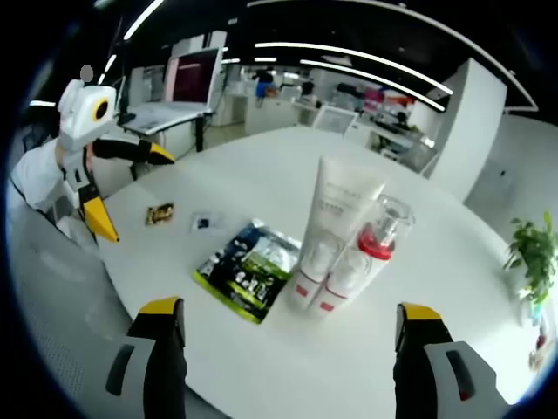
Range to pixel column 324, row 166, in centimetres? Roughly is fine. Pixel column 324, row 166 sits about 15 cm away.
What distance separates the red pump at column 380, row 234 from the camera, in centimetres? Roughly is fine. It's 15 cm away.
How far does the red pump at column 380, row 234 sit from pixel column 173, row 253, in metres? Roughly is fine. roughly 0.29 m
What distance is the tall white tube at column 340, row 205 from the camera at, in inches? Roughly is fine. Somewhere near 6 in.
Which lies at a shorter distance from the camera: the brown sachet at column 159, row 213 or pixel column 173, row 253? Should be pixel column 173, row 253.
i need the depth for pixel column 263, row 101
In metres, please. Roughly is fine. Pixel column 263, row 101 sits about 2.37 m away.
